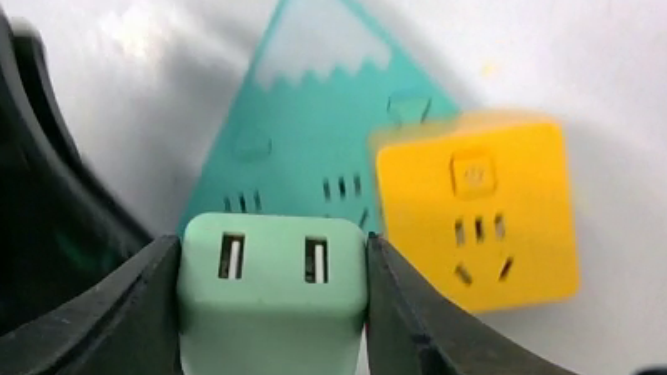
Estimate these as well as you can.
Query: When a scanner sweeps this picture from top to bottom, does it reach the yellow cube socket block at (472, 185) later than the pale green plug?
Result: No.
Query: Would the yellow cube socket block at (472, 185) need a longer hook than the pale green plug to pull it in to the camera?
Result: Yes.
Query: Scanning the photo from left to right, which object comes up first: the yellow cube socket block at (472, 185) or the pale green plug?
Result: The pale green plug.
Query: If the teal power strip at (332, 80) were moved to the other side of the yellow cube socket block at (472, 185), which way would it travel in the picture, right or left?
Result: Right.
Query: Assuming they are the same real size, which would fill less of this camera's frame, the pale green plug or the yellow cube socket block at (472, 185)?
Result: The yellow cube socket block.
